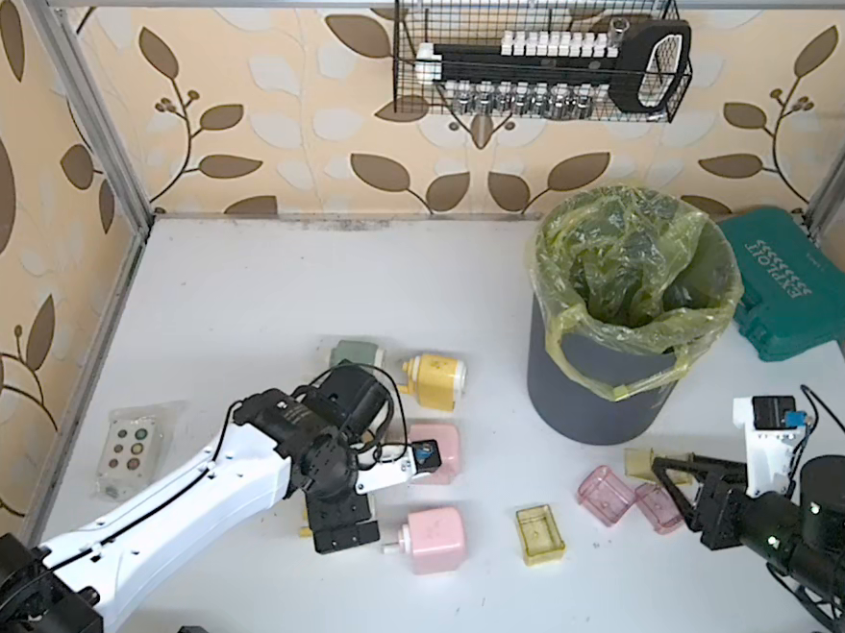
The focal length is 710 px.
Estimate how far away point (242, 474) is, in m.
0.536
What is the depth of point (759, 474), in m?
0.639
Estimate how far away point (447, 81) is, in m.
0.863
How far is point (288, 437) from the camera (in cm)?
57.8
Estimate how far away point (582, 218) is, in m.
0.859
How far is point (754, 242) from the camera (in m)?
1.121
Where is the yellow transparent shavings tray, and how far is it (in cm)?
(543, 543), 87.5 cm
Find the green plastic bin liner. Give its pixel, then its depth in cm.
(630, 282), 90.5 cm
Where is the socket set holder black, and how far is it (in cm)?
(636, 67), 84.8 cm
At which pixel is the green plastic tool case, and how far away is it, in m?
(799, 296), 1.056 m
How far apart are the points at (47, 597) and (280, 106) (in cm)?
79.7
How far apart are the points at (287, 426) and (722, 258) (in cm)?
51.8
